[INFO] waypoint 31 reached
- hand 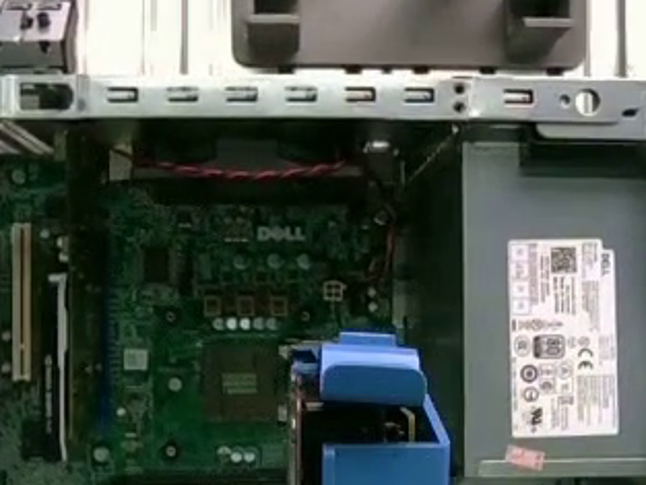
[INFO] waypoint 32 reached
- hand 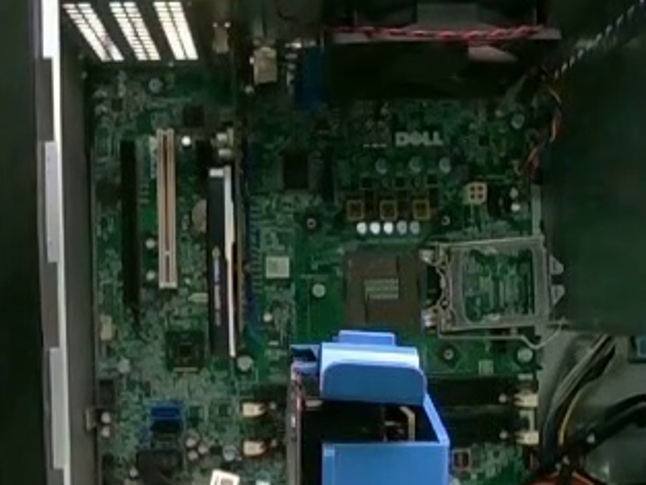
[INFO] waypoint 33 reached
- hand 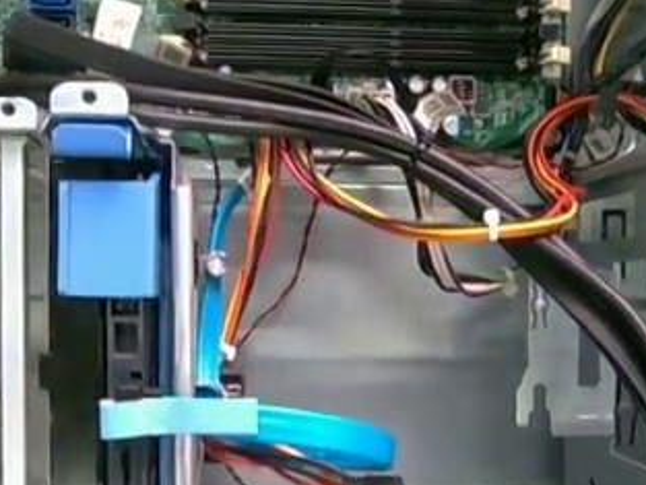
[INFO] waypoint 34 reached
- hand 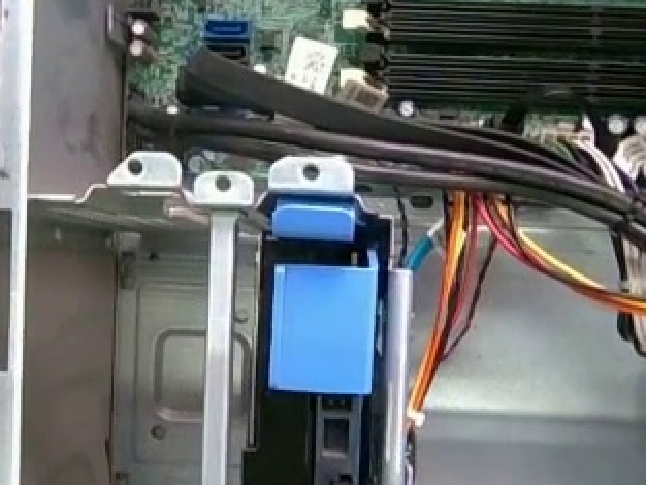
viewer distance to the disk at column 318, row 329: 6.5 inches
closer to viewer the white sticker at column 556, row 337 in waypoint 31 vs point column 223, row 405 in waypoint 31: The white sticker at column 556, row 337 in waypoint 31
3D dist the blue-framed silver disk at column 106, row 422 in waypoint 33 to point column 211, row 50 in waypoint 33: 7.4 inches
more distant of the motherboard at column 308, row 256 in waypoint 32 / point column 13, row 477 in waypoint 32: The motherboard at column 308, row 256 in waypoint 32
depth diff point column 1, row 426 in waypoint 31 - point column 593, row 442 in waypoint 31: 4.8 inches
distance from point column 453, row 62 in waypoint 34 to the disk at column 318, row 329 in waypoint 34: 6.6 inches
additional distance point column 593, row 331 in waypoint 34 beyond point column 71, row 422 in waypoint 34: 2.4 inches
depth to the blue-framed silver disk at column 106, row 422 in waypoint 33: 6.7 inches
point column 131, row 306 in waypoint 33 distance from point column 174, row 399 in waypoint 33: 1.0 inches
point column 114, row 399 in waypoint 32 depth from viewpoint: 17.1 inches
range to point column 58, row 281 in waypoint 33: 7.1 inches
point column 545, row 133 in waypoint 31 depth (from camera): 12.4 inches
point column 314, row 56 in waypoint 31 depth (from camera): 18.9 inches
